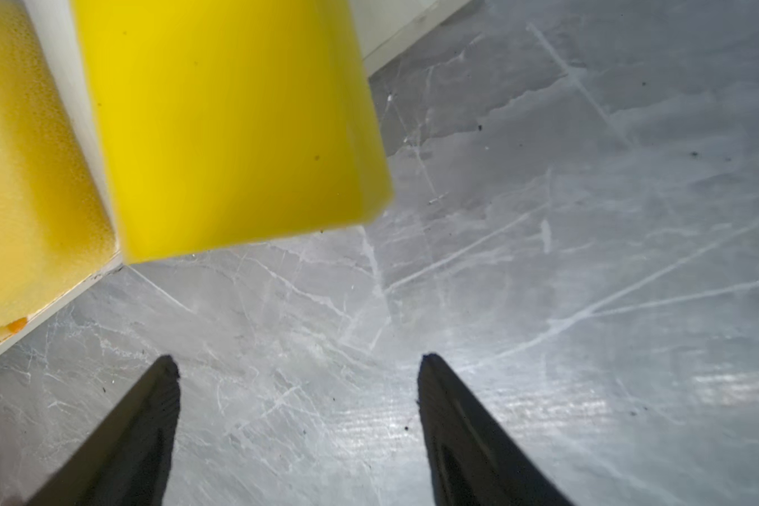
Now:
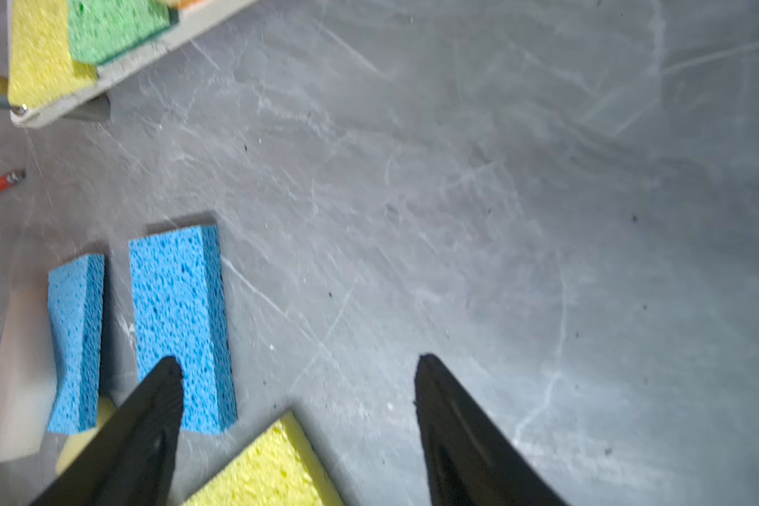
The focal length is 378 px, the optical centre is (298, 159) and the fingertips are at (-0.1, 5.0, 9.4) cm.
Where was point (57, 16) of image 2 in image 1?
out of view
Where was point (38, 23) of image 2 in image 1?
out of view
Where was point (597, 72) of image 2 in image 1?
[341, 296]
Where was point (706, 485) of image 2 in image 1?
out of view
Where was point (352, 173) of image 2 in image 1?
[193, 407]
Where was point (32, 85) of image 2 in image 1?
out of view
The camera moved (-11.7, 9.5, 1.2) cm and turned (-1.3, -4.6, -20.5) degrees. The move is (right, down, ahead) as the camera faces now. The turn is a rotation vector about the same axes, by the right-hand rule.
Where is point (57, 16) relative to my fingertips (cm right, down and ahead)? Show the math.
Match in image 1: out of view, so can't triangulate
Estimated depth ≈ 23.7 cm
Right of the camera ≈ -15.0 cm
Down from the camera ≈ -8.4 cm
Offset = (right, down, depth) - fingertips = (-15.0, -8.4, 23.7) - (-0.1, 5.0, 9.4) = (-14.9, -13.4, 14.3) cm
Between the fingers? no
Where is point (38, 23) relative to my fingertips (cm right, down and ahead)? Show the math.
Match in image 1: out of view, so can't triangulate
Estimated depth ≈ 24.9 cm
Right of the camera ≈ -17.1 cm
Down from the camera ≈ -8.4 cm
Offset = (right, down, depth) - fingertips = (-17.1, -8.4, 24.9) - (-0.1, 5.0, 9.4) = (-17.0, -13.4, 15.5) cm
Between the fingers? no
